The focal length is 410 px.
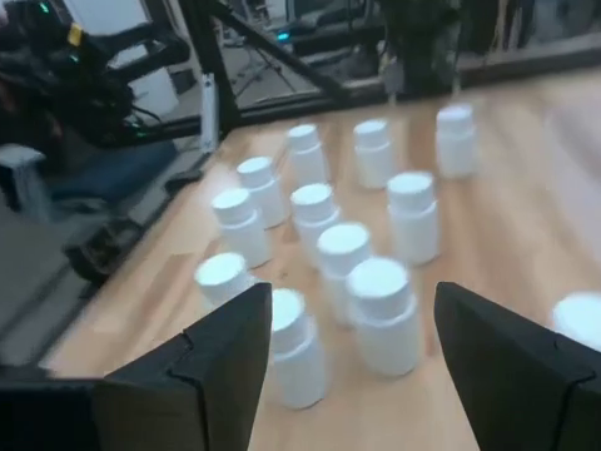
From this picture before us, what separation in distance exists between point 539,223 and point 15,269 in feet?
8.225

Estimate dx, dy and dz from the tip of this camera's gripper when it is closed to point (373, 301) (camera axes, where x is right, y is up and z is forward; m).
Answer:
(0.027, -0.023, 0.119)

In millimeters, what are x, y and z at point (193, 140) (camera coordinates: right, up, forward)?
(-201, 159, 776)

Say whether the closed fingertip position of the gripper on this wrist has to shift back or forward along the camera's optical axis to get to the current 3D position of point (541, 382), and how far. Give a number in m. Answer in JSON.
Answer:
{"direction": "back", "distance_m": 0.047}

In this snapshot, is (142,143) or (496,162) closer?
(496,162)

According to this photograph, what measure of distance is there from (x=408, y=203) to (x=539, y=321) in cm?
12.2

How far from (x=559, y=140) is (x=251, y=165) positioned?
0.359 m

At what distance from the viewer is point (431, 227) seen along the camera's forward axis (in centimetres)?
32.8

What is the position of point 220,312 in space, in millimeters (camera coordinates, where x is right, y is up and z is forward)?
(-16, -18, 85)

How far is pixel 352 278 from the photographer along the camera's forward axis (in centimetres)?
24.4

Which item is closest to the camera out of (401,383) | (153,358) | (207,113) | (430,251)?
(153,358)

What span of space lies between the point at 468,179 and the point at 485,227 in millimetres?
93

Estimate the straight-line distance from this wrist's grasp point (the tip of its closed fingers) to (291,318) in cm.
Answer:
12.5

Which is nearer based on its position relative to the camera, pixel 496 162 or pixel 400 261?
pixel 400 261

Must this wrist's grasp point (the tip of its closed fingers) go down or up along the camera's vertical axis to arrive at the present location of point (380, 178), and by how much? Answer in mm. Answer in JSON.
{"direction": "up", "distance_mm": 73}

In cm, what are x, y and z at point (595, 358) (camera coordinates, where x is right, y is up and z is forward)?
(4.7, -2.1, 6.2)

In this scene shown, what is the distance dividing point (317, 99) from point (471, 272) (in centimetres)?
52.9

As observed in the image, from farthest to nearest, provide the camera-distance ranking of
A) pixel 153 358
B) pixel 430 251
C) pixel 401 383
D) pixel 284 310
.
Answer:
pixel 430 251 → pixel 401 383 → pixel 284 310 → pixel 153 358

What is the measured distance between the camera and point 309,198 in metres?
0.341

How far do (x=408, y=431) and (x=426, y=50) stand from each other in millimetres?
612

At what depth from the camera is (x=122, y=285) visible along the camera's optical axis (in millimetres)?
428

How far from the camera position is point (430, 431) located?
0.741ft

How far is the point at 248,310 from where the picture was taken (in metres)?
0.087

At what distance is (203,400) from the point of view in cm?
6.1

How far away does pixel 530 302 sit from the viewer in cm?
28.3

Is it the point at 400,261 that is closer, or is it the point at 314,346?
the point at 314,346

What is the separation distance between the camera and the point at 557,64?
0.651 meters
